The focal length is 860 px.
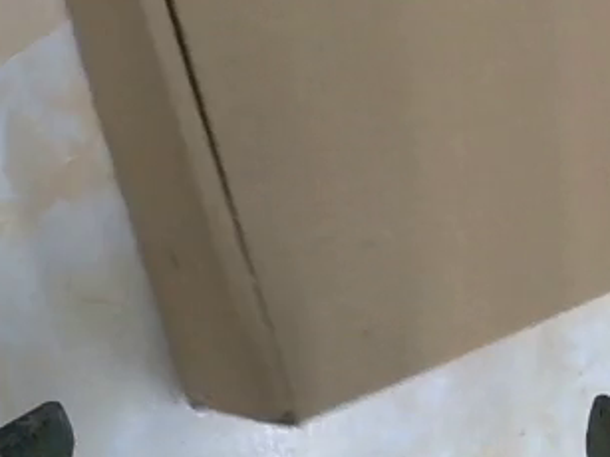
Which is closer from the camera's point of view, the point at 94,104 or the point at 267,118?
the point at 267,118

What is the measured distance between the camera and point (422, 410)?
27.4 centimetres

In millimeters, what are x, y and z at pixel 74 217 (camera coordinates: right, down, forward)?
(-61, -2, 230)

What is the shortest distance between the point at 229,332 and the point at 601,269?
10.6cm

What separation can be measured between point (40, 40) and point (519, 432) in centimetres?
19.6

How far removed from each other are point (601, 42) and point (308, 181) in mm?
97

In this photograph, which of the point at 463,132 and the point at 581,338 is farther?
the point at 581,338

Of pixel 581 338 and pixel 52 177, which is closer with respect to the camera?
pixel 52 177

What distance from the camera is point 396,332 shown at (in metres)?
0.203

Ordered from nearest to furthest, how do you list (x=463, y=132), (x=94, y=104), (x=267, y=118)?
(x=267, y=118) → (x=463, y=132) → (x=94, y=104)

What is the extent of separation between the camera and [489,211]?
0.216m

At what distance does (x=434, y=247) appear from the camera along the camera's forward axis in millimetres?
209

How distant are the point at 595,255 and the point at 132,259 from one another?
0.415 feet

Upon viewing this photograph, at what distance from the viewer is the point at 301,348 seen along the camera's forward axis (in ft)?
0.628

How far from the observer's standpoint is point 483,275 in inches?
8.47

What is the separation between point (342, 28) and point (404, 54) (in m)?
0.017

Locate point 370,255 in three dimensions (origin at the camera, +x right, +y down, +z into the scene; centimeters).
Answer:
(1.5, 0.7, 20.0)

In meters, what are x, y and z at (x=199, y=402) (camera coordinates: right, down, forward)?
(-0.029, 0.048, 0.234)

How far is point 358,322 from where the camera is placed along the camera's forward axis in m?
0.198

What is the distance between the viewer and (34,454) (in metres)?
0.126

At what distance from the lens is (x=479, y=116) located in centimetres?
21.6

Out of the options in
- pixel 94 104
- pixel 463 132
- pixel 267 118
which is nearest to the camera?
pixel 267 118

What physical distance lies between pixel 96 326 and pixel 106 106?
0.190 feet
